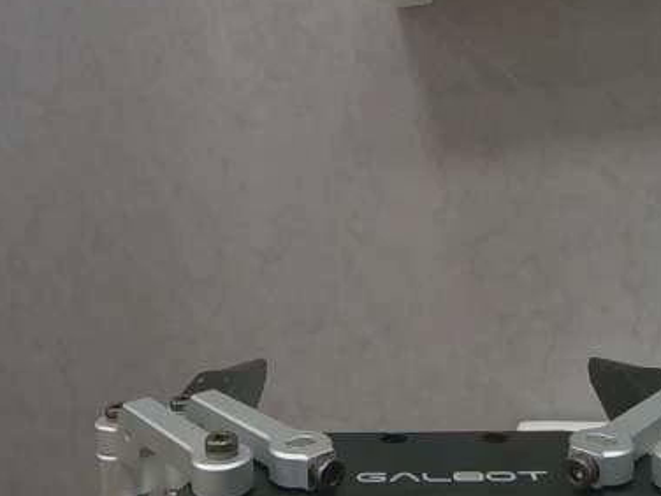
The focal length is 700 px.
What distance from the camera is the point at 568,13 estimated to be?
525mm

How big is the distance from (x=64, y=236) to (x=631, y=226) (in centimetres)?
55.0

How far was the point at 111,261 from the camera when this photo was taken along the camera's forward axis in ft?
2.363

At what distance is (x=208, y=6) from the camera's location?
62.3 cm

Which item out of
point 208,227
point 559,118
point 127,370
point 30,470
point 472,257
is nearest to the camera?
point 559,118

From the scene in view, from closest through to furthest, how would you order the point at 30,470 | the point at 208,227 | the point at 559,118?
the point at 559,118 < the point at 208,227 < the point at 30,470

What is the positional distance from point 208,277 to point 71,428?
253 millimetres

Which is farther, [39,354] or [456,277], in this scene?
[39,354]

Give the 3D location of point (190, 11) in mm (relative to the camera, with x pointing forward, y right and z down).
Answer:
(630, -126, -216)

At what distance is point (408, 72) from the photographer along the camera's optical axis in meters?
0.578

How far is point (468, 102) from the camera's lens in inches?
22.35

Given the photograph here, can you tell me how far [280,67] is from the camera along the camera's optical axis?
61.5 centimetres

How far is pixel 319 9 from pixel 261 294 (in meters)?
0.270

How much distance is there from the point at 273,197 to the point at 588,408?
0.341 m

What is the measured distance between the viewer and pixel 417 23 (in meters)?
0.566

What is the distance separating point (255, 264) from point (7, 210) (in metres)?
0.281

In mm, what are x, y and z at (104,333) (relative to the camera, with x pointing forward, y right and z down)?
(744, -233, 87)

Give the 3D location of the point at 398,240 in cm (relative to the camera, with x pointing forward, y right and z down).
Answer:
(61.6, 6.1, -0.8)

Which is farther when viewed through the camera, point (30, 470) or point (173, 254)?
point (30, 470)

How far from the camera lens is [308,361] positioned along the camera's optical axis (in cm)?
67.5

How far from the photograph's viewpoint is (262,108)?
2.065ft

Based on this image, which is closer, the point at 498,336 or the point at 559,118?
the point at 559,118

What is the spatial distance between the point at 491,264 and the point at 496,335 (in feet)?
0.212
